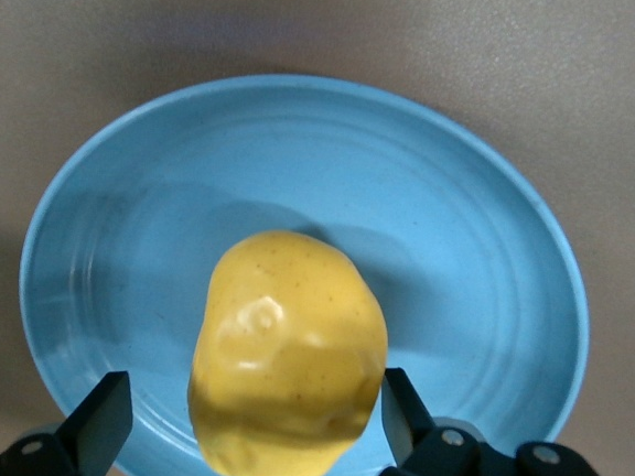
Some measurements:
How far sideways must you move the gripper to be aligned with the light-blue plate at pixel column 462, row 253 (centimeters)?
7.0 centimeters to the right
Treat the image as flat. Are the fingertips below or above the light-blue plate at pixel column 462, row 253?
below
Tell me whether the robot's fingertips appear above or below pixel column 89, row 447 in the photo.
above
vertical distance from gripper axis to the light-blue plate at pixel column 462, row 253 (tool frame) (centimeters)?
5.1 centimeters up
